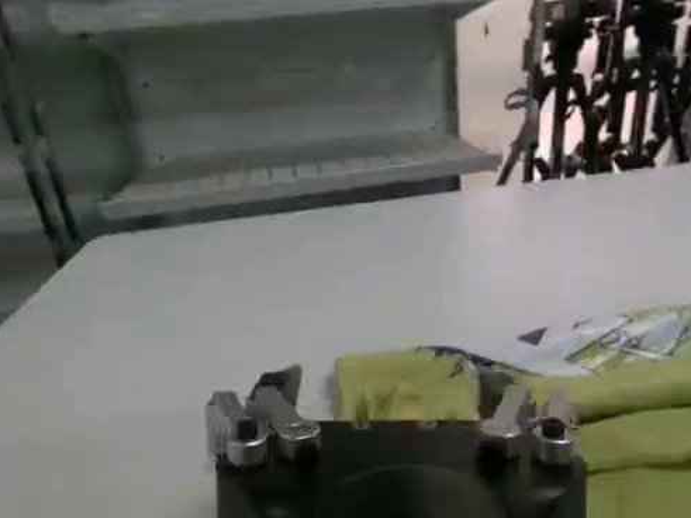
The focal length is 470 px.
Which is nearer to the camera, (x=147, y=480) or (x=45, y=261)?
(x=147, y=480)

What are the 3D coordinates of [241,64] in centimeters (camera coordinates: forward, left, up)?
(125.9, 28.0, 52.4)

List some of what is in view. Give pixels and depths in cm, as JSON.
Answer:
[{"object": "green cloth", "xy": [652, 407], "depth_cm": 24.2}]

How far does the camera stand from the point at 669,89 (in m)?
1.285

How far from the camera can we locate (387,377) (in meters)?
0.272

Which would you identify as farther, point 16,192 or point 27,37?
point 16,192

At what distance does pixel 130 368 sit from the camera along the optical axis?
321 mm

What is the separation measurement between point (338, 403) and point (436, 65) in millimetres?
1270

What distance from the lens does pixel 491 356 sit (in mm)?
287

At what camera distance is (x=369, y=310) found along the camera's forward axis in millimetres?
363

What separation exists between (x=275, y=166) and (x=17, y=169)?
2.403 ft

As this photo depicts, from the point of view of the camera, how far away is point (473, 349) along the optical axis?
0.302m

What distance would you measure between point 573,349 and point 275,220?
405 mm

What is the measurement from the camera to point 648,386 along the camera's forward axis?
0.247 meters

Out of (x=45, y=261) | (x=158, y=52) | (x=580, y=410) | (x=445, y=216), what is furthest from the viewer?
(x=45, y=261)

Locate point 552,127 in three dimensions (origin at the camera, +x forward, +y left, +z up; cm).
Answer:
(129.0, -58.2, 37.0)

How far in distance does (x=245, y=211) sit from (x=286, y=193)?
1.150 ft

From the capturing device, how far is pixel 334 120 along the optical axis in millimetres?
1347
